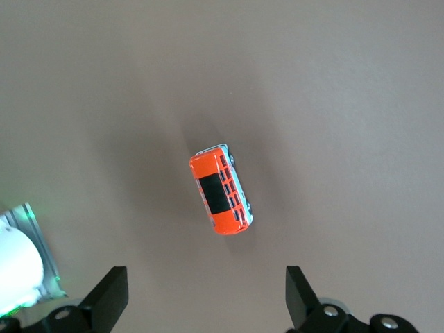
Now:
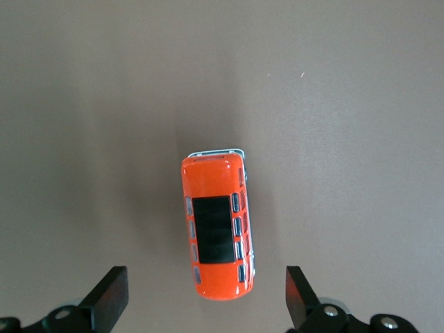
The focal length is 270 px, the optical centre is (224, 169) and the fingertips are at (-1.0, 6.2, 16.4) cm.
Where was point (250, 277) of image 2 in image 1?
[245, 216]
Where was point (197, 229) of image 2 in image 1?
[205, 196]
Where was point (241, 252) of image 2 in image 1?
[233, 203]
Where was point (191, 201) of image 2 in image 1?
[198, 180]
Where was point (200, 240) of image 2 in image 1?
[209, 201]
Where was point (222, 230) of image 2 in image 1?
[218, 192]
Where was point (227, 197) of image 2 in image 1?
[217, 173]
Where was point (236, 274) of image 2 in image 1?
[233, 216]
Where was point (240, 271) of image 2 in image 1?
[235, 214]
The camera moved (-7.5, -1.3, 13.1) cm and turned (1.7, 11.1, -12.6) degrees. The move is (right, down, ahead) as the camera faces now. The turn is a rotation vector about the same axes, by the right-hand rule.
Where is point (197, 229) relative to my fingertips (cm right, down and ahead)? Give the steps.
In image 1: (205, 196)
Lens distortion: small
Without the rotation = (205, 196) rotated by (-1.7, -11.1, 12.6) degrees = (145, 194)
Shift in x = 145 - 197 = -52 px
Pixels from centre = 145 - 224 = -79 px
Depth = (focal length × move right - pixels from centre × move ahead) / shift = (270 × (-7.5) - (-79) × 13.1) / (-52) = (-2025 - (-1034.9)) / (-52) = -990.1 / (-52) = 19.0 cm
Right of the camera = (x - centre x) × depth / focal length = (197 - 224) × 19.0 / 270 = -1.9 cm
Down from the camera = (y - centre y) × depth / focal length = (229 - 169) × 19.0 / 270 = 4.2 cm
From the fingertips = (right, down, depth) - fingertips = (-1.9, 4.2, 19.0) - (-1.0, 6.2, 16.4) = (-0.9, -2.0, 2.6) cm
Would the fingertips close on that exact spot? no
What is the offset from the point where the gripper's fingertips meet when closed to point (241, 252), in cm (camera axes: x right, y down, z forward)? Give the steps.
In image 1: (233, 203)
Lens distortion: small
Without the rotation = (233, 203) rotated by (-1.7, -11.1, 12.6) degrees = (172, 207)
Shift in x = 172 - 241 = -69 px
Pixels from centre = 172 - 224 = -52 px
Depth = (focal length × move right - pixels from centre × move ahead) / shift = (270 × (-7.5) - (-52) × 13.1) / (-69) = (-2025 - (-681.2)) / (-69) = -1343.8 / (-69) = 19.5 cm
Right of the camera = (x - centre x) × depth / focal length = (241 - 224) × 19.5 / 270 = 1.2 cm
Down from the camera = (y - centre y) × depth / focal length = (252 - 169) × 19.5 / 270 = 6.0 cm
From the fingertips = (right, down, depth) - fingertips = (1.2, 6.0, 19.5) - (-1.0, 6.2, 16.4) = (2.2, -0.2, 3.1) cm
Would the fingertips close on that exact spot? no
